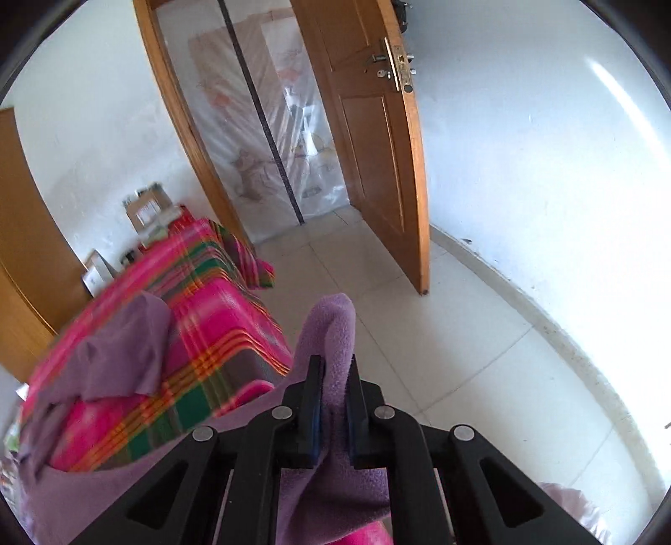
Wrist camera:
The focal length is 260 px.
What's the distance from my viewpoint to the plastic-curtained doorway located at (272, 125), in cm? Round it. Tell me briefly.
Looks like 132 centimeters.
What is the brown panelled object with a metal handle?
Door
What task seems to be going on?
The gripper seems to be handling a purple cloth, perhaps to fold or spread it.
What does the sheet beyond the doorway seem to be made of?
Clear plastic
